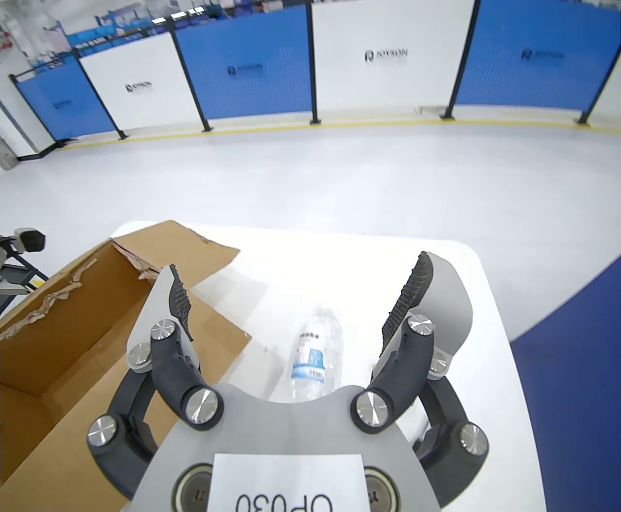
| the spot at column 78, row 136 camera range | 3.4 m |
| the spot at column 42, row 203 camera range | 2.2 m |
| the spot at column 216, row 275 camera range | 0.6 m |
| the spot at column 155, row 44 camera range | 2.4 m |
